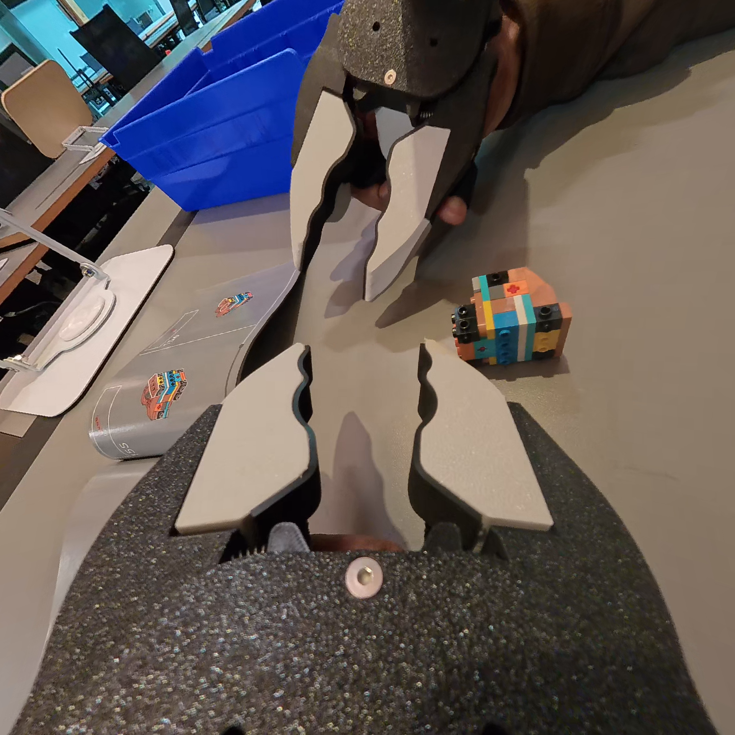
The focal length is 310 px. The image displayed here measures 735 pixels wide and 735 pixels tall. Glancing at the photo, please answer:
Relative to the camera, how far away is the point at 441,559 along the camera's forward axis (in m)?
0.052

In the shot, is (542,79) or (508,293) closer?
(508,293)

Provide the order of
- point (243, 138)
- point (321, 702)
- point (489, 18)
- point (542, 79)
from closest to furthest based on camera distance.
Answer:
point (321, 702), point (489, 18), point (542, 79), point (243, 138)

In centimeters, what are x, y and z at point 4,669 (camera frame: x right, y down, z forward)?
(-21.3, 17.7, 18.0)

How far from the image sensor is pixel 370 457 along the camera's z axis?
0.162 m

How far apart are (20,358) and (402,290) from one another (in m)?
0.416

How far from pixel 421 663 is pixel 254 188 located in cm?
41.2

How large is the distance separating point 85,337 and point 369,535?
1.245 feet

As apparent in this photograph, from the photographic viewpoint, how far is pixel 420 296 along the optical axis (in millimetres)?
201

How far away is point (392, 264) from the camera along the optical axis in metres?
0.172

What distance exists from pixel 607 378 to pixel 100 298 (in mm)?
486

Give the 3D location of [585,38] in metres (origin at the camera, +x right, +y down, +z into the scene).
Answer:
(0.136, -0.205, 0.192)

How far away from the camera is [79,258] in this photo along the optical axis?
14.78 inches

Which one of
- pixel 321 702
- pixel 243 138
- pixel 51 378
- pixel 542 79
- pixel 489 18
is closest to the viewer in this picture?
pixel 321 702

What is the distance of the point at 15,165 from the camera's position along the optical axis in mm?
1577

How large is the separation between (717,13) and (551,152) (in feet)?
0.398

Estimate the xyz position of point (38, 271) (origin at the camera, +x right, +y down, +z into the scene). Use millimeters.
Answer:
(-2309, -673, 2164)

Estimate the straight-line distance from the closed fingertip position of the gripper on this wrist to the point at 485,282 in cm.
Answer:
6.4

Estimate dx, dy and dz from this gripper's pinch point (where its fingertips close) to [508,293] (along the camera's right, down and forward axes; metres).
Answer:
(0.064, -0.024, -0.005)

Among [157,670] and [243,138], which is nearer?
[157,670]

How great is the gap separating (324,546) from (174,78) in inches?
22.47

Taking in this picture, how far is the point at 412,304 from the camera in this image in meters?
0.200

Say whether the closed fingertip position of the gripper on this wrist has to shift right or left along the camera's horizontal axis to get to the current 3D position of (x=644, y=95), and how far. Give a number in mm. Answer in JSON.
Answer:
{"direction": "right", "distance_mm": 192}

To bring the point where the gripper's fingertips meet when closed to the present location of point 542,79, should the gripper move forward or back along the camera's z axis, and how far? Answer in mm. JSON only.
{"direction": "forward", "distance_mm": 57}

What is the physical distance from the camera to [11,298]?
1.183 meters

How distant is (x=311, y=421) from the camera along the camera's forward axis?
0.186 meters

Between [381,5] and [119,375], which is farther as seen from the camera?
[119,375]
